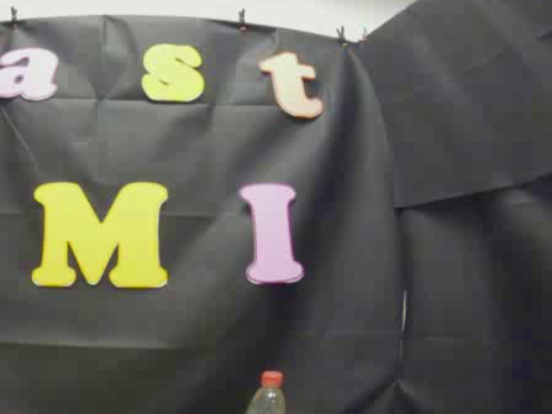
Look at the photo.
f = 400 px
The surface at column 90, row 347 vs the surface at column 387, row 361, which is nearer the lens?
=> Of the surface at column 90, row 347 and the surface at column 387, row 361, the shallower in depth is the surface at column 90, row 347.
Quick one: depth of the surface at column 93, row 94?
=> The range from the camera to the surface at column 93, row 94 is 100.1 cm.
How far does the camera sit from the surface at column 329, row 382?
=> Along the camera's viewing axis, the surface at column 329, row 382 is 100.2 cm out.
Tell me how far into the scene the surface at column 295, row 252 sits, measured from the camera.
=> The distance from the camera to the surface at column 295, row 252 is 110.1 cm.
